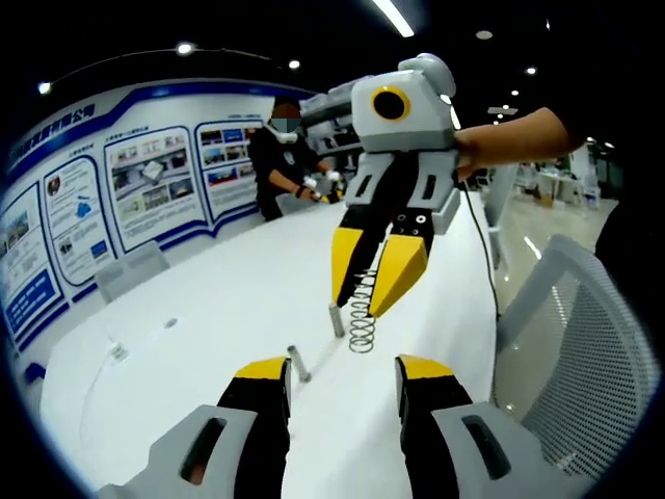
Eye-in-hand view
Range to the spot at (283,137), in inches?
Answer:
51.8 in
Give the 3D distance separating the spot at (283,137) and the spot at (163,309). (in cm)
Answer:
128.2 cm
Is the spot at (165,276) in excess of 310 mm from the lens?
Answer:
Yes
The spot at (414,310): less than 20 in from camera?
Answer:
Yes
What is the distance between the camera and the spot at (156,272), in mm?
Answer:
822 mm
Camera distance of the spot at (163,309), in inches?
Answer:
18.1 in
